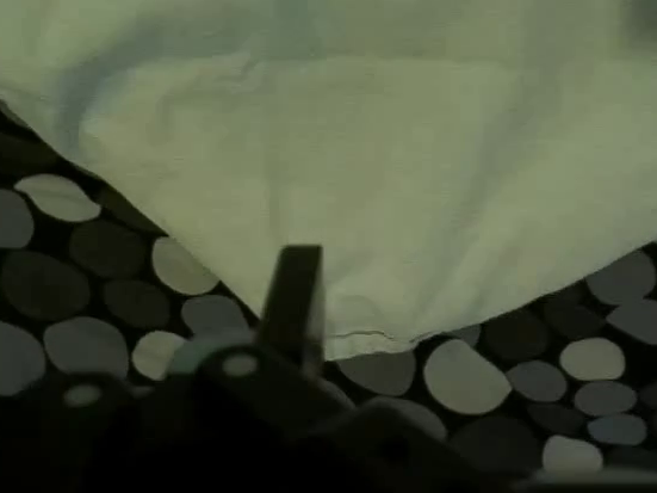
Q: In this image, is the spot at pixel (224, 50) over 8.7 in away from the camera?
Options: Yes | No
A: Yes
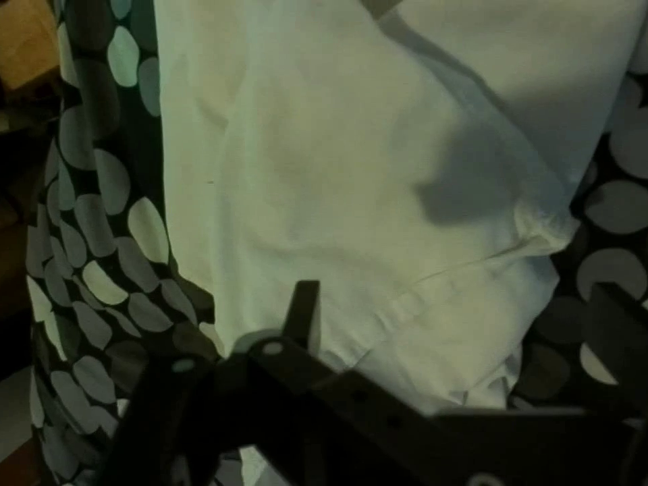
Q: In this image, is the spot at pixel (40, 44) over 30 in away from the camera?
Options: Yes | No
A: No
